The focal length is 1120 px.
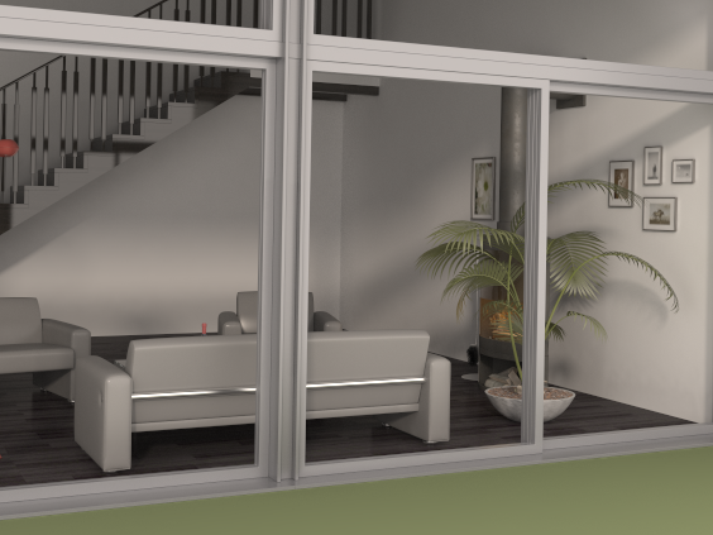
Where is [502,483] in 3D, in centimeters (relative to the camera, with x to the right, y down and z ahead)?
(78, 114, 597)

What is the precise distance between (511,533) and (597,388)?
12.7 feet

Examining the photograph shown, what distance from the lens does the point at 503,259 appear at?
866 centimetres

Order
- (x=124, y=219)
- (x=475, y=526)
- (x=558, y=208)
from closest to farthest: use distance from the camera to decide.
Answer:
1. (x=475, y=526)
2. (x=558, y=208)
3. (x=124, y=219)

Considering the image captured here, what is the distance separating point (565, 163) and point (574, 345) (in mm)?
1488

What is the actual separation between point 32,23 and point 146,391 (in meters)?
2.06

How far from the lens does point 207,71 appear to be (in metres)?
12.6

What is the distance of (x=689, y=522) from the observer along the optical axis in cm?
525

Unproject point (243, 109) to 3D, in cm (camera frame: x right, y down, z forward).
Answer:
(-129, -180, 1276)

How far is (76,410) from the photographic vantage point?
667cm

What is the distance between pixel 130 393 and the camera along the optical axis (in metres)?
6.08

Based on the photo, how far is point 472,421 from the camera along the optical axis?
7.67 m

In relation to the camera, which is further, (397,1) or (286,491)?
(397,1)

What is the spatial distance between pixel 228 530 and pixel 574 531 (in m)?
1.56

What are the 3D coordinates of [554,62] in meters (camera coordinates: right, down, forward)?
(1.16, -1.20, 6.49)

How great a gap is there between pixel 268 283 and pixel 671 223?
133 inches

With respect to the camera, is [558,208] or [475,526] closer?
[475,526]

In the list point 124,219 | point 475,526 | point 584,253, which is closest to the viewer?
point 475,526

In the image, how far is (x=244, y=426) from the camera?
7424mm

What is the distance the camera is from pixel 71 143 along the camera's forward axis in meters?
12.0

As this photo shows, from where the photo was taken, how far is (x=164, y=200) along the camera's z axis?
12.5 m

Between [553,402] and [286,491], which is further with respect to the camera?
[553,402]

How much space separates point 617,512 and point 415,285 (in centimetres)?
629
